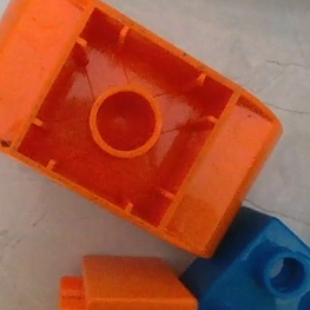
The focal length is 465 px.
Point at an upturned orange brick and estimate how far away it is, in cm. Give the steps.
Pixel: (119, 131)
Edges: (76, 191), (161, 39)
Apparent span = √((161 − 76)² + (191 − 39)²) = 174 px
Real span ≈ 3.1 cm
Depth = focal length × real span ÷ apparent span = 465 × 3.1 ÷ 174 = 8.3 cm
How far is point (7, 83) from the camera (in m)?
0.08
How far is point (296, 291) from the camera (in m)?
0.09
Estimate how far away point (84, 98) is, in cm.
8.8
